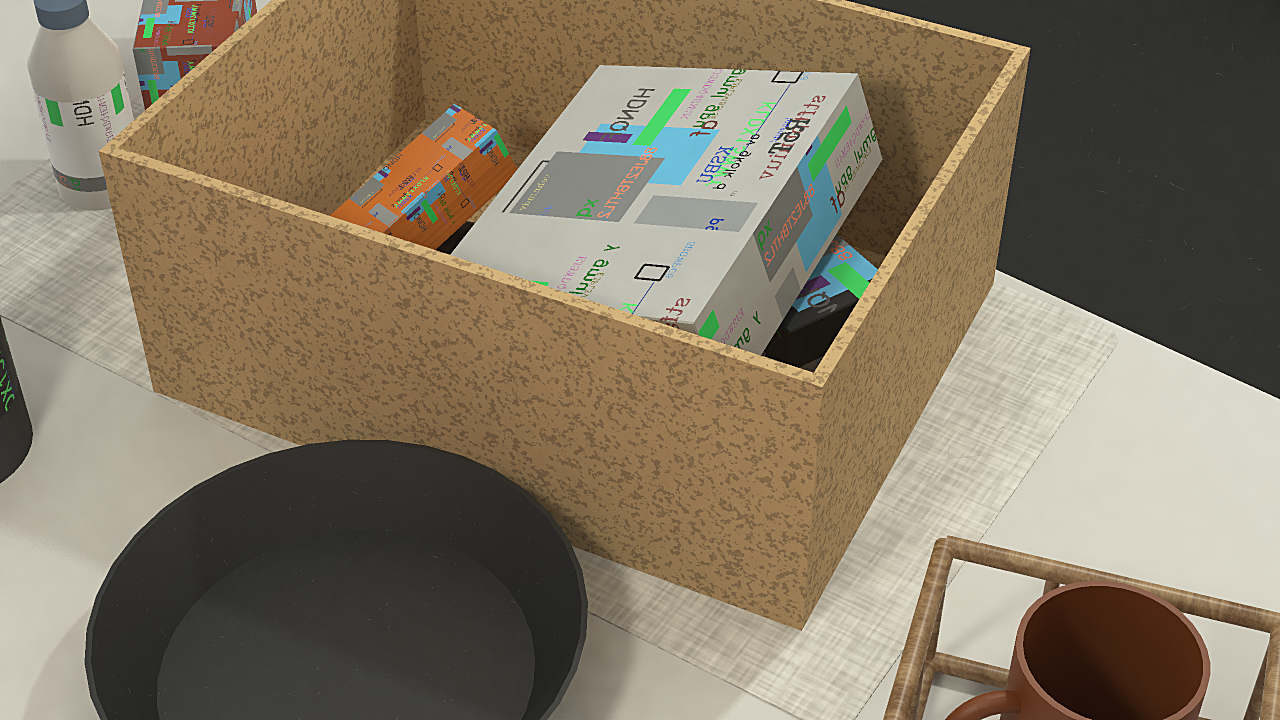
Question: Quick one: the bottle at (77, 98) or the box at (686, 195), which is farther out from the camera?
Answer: The bottle.

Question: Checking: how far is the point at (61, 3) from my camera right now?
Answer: 118.1cm.

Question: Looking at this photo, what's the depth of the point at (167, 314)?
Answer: 108.6cm.

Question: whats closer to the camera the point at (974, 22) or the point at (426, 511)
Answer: The point at (426, 511).

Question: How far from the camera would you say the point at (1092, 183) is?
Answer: 263.6cm.

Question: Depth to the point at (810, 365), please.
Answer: 109.4cm.

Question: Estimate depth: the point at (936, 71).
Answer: 112.1cm.

